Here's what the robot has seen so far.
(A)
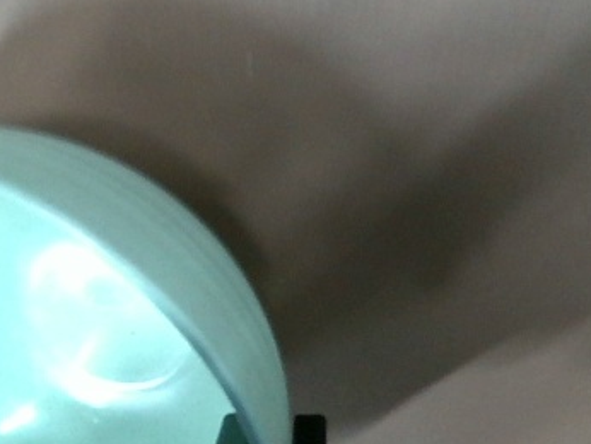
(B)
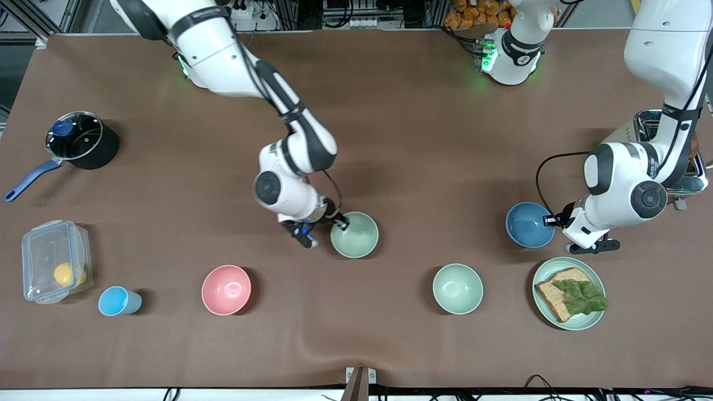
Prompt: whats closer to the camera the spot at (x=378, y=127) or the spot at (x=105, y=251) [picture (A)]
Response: the spot at (x=105, y=251)

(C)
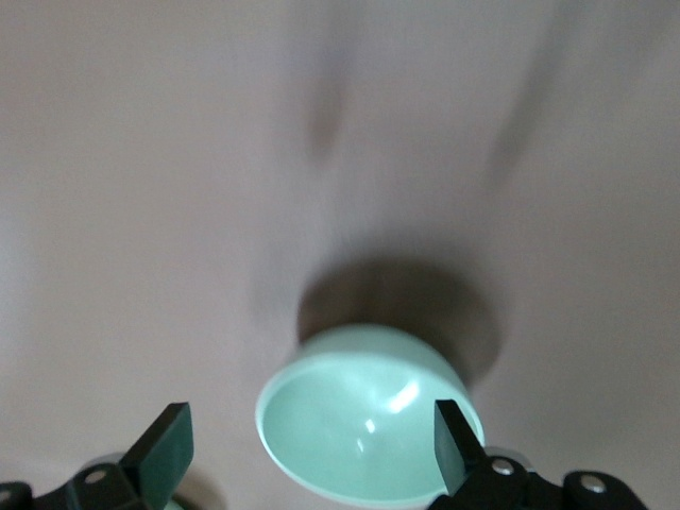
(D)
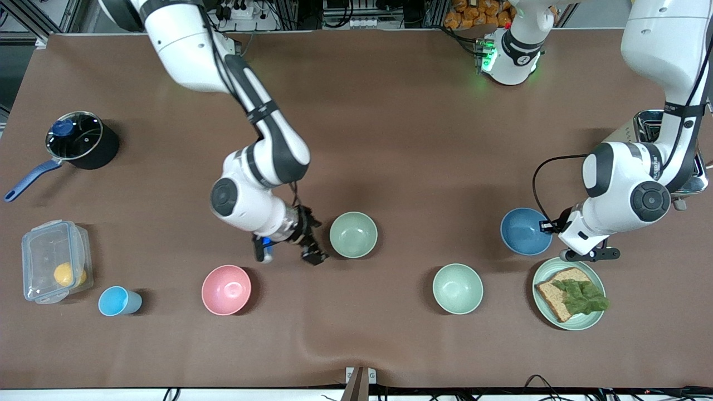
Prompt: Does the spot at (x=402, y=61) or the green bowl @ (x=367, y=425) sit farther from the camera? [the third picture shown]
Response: the green bowl @ (x=367, y=425)

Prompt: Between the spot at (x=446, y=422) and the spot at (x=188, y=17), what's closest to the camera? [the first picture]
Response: the spot at (x=188, y=17)

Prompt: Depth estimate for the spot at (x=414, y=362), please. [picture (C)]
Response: 22.0 centimetres

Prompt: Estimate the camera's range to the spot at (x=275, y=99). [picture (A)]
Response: 14.8 centimetres

